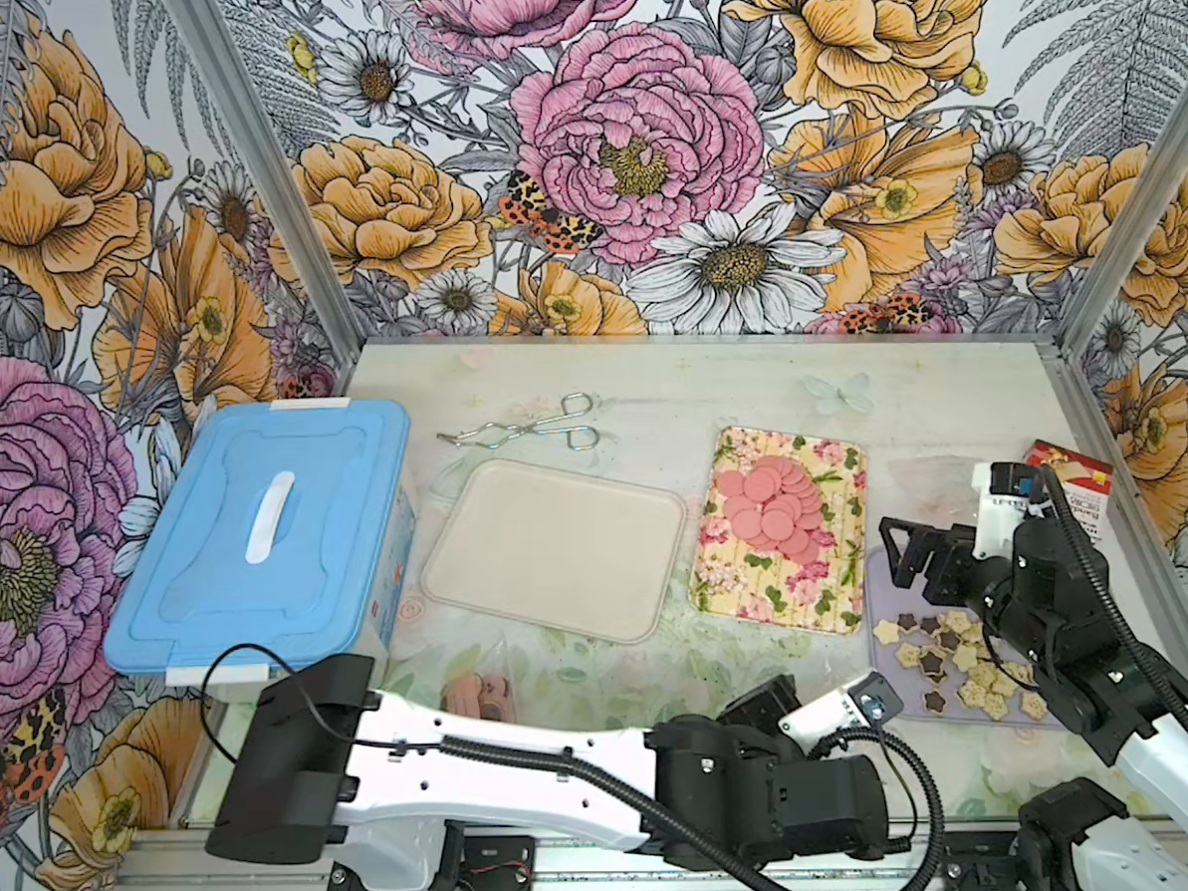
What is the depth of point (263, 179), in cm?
100.8
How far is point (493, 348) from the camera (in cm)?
125.8
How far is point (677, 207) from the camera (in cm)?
109.7
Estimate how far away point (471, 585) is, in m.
0.95
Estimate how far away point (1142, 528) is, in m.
1.07
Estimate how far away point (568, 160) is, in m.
1.04
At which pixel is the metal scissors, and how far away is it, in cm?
(574, 408), 115.6 cm
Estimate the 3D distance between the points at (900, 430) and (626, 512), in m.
0.43
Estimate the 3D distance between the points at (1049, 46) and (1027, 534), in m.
0.65
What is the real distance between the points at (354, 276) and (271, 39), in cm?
36.5
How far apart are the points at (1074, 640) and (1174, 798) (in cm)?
11.7
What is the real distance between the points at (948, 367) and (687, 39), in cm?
64.2
